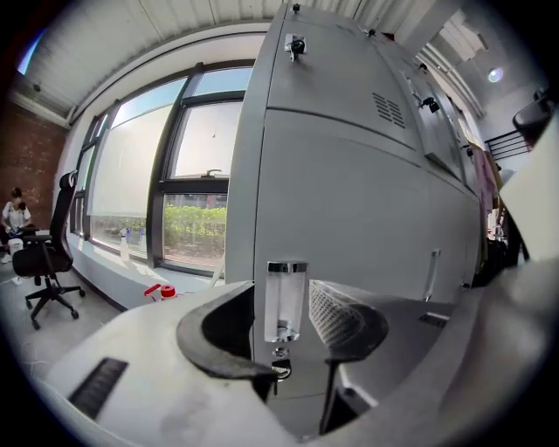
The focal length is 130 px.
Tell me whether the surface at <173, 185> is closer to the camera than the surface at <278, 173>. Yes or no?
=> no
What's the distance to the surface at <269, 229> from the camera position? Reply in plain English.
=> The z-distance from the camera to the surface at <269, 229> is 4.6 in.
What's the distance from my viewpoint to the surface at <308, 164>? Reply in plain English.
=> Along the camera's viewing axis, the surface at <308, 164> is 4.6 in out.
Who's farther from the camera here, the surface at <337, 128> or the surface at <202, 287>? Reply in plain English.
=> Seen from the camera, of the surface at <337, 128> and the surface at <202, 287> the further one is the surface at <202, 287>.
